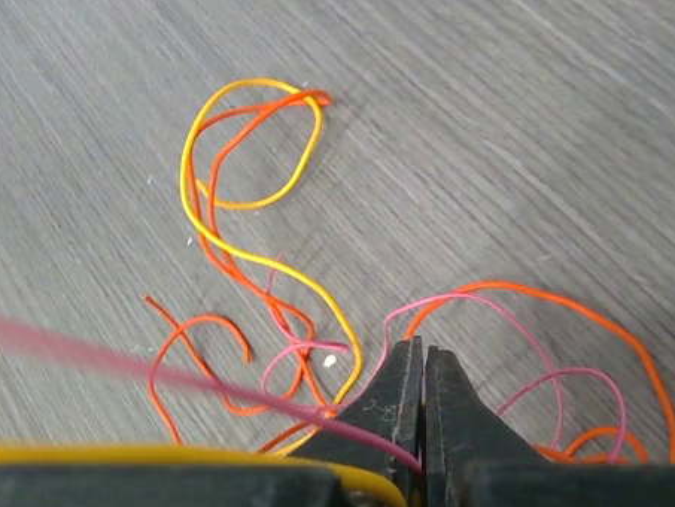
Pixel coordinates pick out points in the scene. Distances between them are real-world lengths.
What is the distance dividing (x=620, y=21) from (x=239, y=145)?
0.141m

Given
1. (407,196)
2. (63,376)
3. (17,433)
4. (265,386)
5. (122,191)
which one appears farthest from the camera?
(17,433)

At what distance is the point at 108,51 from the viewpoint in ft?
0.980

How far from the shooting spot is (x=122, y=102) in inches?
11.49

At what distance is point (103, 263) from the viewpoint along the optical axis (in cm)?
29.7

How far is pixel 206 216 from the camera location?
25.9 cm

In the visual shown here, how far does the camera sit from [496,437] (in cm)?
8.8

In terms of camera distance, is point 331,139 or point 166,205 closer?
point 331,139

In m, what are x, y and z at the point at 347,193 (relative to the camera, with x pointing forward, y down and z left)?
(0.220, -0.020, -0.005)

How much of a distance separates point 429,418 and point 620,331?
91 millimetres

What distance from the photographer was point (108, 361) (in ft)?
0.964

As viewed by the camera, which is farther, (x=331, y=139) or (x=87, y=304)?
(x=87, y=304)

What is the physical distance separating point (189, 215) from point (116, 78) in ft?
0.261

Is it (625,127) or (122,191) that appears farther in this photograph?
(122,191)

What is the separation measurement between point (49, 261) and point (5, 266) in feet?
0.123

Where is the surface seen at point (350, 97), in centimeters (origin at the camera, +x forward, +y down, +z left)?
(22.0, -5.2, -0.6)

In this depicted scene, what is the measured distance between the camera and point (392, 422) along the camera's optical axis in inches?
3.74

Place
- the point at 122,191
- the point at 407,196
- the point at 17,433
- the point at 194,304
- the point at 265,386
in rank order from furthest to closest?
the point at 17,433 > the point at 122,191 > the point at 194,304 > the point at 265,386 > the point at 407,196

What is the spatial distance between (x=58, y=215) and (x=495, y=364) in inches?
8.75

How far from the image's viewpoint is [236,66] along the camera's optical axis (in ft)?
0.828

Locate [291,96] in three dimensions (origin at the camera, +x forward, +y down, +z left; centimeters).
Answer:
(22.9, -5.4, 1.5)

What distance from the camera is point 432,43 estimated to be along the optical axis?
0.202 m

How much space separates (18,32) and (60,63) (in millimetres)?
39
